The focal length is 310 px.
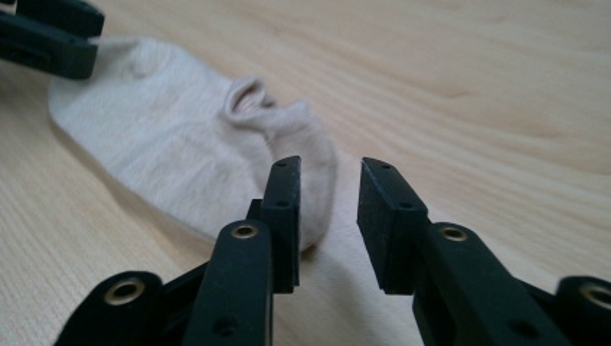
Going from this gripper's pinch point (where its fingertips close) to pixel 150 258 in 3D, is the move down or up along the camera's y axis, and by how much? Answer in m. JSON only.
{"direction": "down", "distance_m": 0.027}

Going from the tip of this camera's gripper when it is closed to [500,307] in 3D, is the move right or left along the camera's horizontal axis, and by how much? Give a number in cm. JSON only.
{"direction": "right", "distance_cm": 2.3}

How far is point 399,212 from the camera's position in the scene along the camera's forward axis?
7.2 cm

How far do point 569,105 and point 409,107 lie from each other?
9.1cm

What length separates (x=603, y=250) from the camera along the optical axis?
0.12m

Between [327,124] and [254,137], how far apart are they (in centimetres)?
4.5

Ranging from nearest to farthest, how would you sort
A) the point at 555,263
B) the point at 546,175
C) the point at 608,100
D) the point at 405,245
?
the point at 405,245 → the point at 555,263 → the point at 546,175 → the point at 608,100

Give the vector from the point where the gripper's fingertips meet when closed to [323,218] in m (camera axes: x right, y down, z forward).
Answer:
(-0.001, 0.010, 0.015)

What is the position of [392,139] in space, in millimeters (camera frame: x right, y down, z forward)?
(46, -18, 163)

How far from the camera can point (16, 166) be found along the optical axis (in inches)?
6.20

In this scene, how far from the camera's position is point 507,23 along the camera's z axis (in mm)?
228

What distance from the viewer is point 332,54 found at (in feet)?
0.69

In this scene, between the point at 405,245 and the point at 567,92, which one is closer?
the point at 405,245

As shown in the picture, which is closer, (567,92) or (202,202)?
(202,202)

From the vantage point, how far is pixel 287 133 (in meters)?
0.14

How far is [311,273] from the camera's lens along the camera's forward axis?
0.12 meters

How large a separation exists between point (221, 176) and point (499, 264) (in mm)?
103

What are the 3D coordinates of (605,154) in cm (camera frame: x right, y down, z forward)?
(15.0, -0.9, 15.4)

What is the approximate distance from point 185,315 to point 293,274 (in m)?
0.03

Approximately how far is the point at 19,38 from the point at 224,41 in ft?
0.37

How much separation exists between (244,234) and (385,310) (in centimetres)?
7.1

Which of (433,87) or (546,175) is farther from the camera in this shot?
(433,87)

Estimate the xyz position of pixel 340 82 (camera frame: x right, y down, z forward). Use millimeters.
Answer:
(22, -55, 190)

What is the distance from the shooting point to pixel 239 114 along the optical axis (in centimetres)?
15.2

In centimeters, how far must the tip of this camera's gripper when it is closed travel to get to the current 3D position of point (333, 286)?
3.6

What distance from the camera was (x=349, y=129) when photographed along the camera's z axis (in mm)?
167

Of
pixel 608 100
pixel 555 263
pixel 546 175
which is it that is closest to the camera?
pixel 555 263
